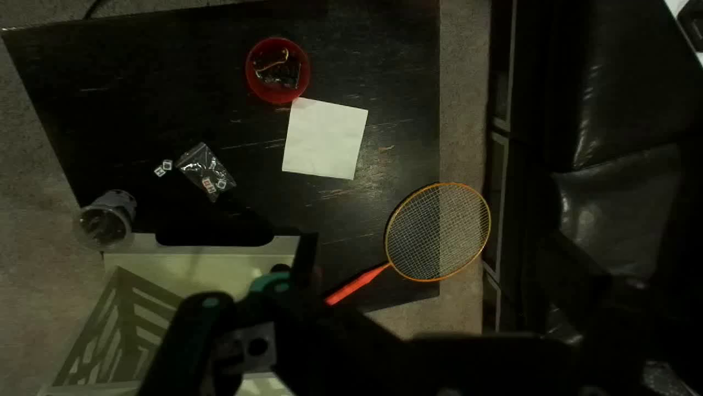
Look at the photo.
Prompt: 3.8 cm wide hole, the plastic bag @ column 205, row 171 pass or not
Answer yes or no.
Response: no

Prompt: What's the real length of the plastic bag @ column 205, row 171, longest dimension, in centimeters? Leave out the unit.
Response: 11.0

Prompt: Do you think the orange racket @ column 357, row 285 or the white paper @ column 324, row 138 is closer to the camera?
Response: white paper

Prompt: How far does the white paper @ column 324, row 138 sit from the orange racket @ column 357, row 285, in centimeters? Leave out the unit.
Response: 39.3

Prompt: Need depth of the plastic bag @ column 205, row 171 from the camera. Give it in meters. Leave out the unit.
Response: 0.861

